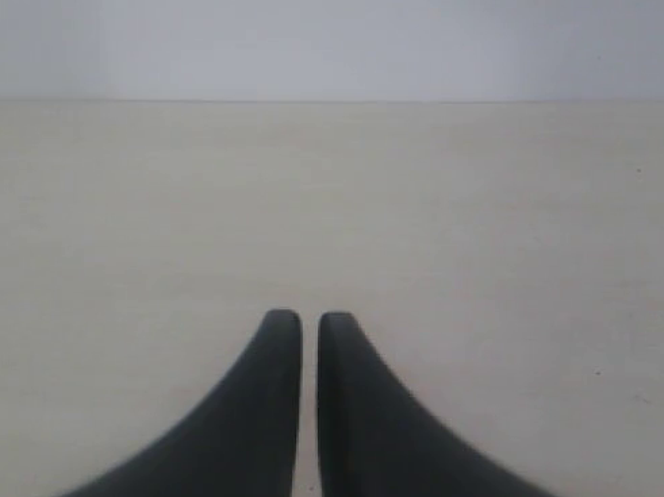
The z-distance from the camera to the point at (248, 226) is 49.1 cm.
distance from the point at (16, 314) to the point at (248, 226) is roughly 16.3 cm
Comparing the point at (16, 314) and the point at (609, 207), the smaller distance from the camera belongs to the point at (16, 314).
Of the point at (177, 316) and the point at (537, 72), the camera is farther from the point at (537, 72).
